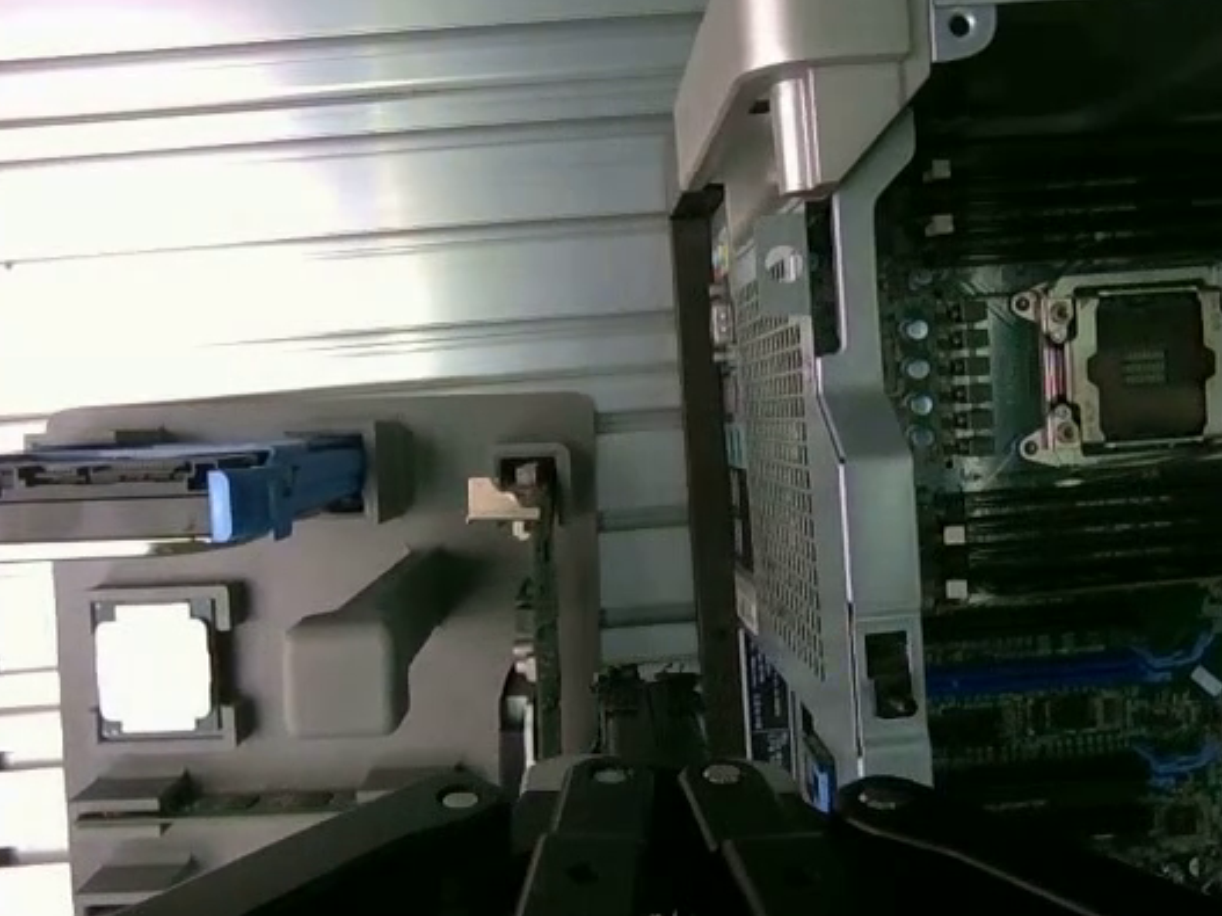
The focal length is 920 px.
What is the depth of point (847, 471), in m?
0.201
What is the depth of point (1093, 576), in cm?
34.9
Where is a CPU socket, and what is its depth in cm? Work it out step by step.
Location: (1146, 351)
Edges: (1137, 273), (1148, 461)
Size in the image = sqrt((1148 - 1137)**2 + (461 - 273)**2) = 188 px
True size ~ 7.2 cm
Distance from the camera = focal length * true size / size in the image = 920 * 7.2 / 188 = 35.2 cm
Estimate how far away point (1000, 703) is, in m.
0.355
